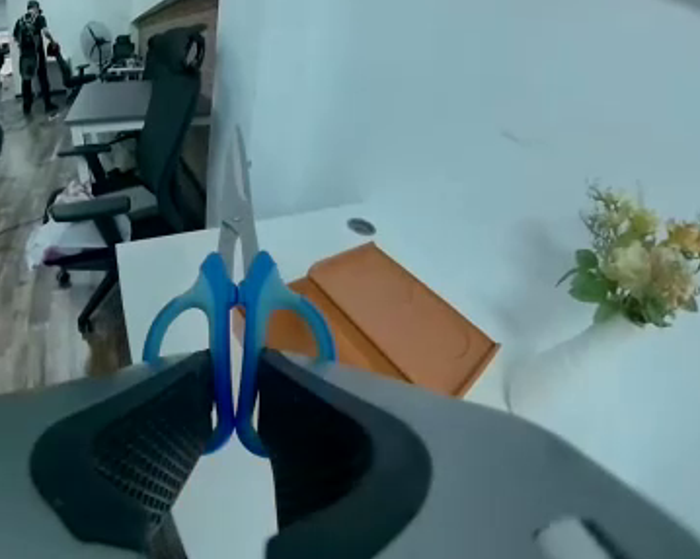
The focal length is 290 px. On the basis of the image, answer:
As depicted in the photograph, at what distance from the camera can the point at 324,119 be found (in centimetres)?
79.1

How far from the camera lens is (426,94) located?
56.3 cm

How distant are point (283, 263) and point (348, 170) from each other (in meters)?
0.400

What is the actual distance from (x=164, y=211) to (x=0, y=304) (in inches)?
40.02

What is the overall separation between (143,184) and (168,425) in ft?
4.314

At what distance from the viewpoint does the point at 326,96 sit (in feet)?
2.478

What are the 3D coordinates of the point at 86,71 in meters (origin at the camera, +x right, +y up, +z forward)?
(-4.296, 3.495, 2.787)

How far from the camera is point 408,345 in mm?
389

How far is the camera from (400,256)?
2.171 feet

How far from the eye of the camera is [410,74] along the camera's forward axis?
22.32 inches

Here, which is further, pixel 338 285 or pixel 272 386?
pixel 338 285

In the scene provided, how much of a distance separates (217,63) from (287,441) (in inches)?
46.60

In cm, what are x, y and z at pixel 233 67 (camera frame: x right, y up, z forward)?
(-33.8, 68.3, 73.3)

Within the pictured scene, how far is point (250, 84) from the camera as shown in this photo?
68.4cm

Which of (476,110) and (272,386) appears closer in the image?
(272,386)

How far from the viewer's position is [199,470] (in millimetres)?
262

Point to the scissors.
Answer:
(242, 322)

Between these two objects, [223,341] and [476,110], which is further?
[476,110]
